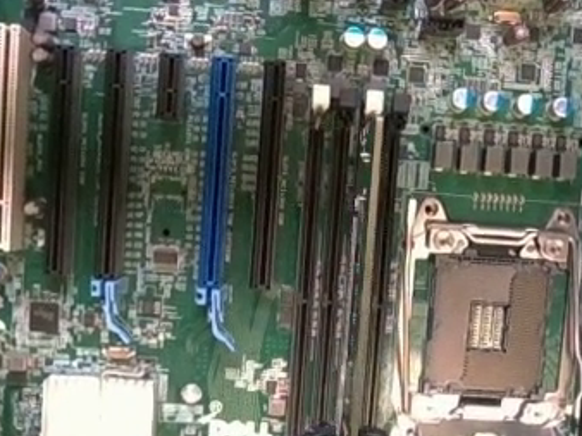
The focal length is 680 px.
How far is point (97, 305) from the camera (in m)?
0.278
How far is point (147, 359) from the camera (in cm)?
28.0
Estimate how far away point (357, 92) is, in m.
0.259
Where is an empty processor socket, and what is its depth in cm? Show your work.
Pixel: (493, 312)
Endpoints: (482, 394), (492, 260)
Apparent size = √((492 − 482)² + (394 − 260)²) = 134 px
Physical size ≈ 5.6 cm
Depth = focal length × physical size ÷ apparent size = 680 × 5.6 ÷ 134 = 28.4 cm
